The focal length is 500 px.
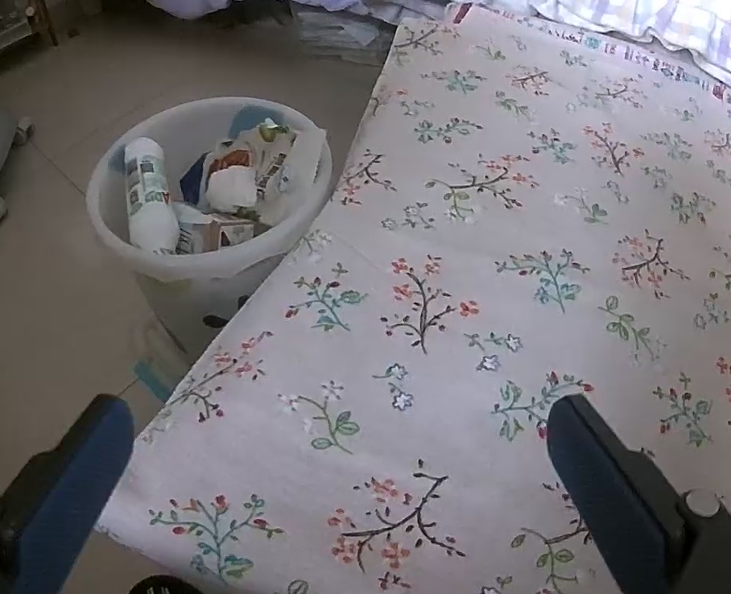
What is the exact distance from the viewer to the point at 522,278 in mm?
264

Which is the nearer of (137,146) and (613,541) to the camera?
(613,541)

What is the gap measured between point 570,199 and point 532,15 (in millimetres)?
321

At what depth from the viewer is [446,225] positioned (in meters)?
0.289

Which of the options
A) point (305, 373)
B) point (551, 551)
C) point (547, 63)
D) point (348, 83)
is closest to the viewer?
point (551, 551)

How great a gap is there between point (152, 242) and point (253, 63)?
90.1 cm

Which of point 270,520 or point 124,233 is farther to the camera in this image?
point 124,233

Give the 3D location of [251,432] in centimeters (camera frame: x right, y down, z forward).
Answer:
(-4.9, 6.0, 20.9)

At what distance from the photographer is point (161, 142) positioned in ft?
1.260

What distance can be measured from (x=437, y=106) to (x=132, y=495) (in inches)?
13.27

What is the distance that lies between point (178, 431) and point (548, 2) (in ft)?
1.783

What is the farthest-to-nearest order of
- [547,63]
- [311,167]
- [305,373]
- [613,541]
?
[547,63], [311,167], [305,373], [613,541]

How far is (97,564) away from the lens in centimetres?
42.2

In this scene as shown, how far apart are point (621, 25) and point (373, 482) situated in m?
0.505

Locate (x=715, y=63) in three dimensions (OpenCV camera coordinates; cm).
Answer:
(37.9, -23.8, 38.7)

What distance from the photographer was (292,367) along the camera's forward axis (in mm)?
229

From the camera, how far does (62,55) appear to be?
3.867ft

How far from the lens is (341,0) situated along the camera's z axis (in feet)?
2.340

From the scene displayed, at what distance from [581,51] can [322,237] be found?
37.2cm

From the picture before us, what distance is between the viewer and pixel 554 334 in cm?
24.3

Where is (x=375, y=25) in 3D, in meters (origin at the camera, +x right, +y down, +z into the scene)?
(0.027, -0.574, 0.941)

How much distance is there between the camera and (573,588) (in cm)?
16.5
